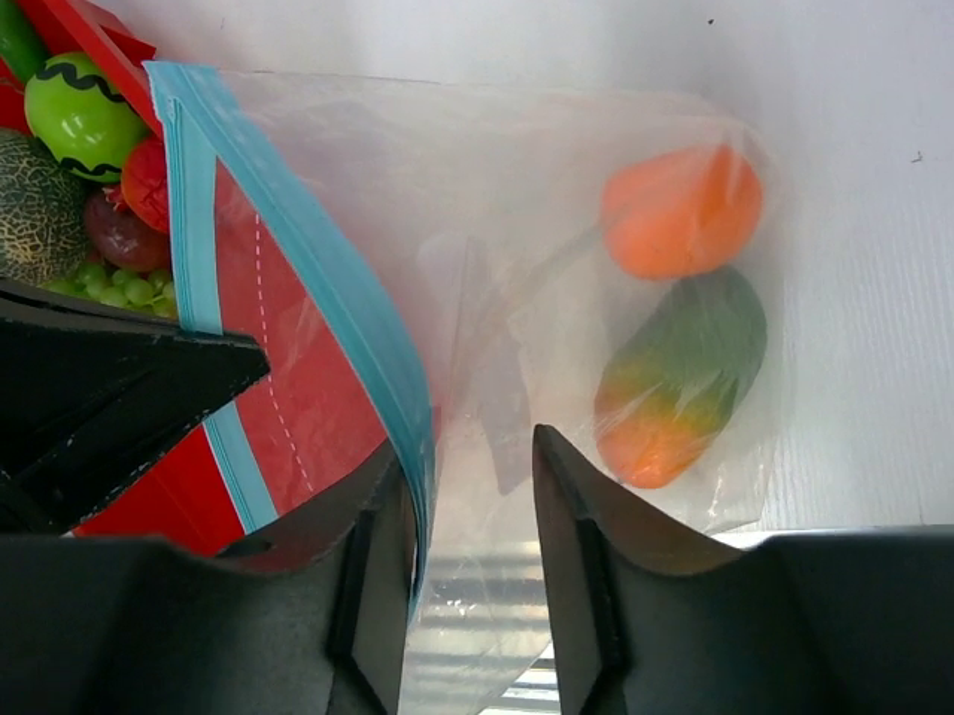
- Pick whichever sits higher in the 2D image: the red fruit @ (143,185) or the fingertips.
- The red fruit @ (143,185)
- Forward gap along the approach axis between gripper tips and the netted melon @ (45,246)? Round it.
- 23cm
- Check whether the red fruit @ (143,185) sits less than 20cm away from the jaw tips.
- No
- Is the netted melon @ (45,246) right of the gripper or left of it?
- Left
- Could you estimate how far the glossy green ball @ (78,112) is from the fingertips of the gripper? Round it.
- 38cm
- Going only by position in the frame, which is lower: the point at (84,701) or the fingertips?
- The point at (84,701)
